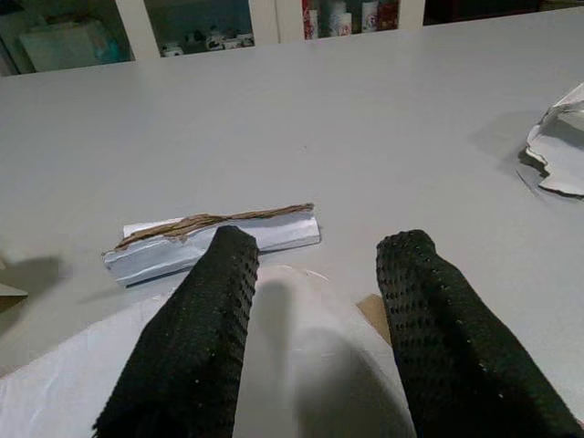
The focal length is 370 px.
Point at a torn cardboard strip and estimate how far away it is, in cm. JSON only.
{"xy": [155, 250], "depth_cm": 17.2}
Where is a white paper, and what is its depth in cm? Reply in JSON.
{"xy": [557, 139], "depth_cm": 21.4}
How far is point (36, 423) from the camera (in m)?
0.12
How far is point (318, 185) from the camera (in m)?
0.21
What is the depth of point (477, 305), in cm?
6.8
